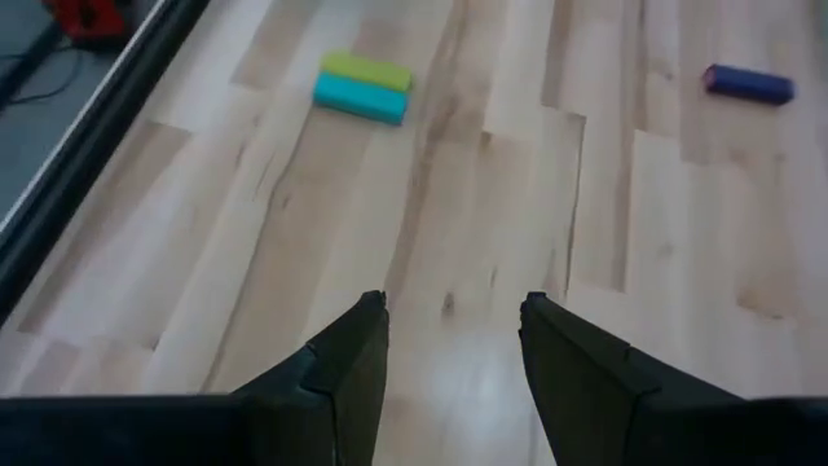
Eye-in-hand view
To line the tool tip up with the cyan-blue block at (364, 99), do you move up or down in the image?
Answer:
Up
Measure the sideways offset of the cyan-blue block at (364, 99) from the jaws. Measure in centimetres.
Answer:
Left 5.5 centimetres
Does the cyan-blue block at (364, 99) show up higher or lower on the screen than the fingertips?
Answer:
Higher
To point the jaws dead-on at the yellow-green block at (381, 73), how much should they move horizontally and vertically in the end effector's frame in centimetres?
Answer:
Left 4.2 centimetres, then up 6.5 centimetres
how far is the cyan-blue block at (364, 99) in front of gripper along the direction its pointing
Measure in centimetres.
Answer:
26.2 centimetres
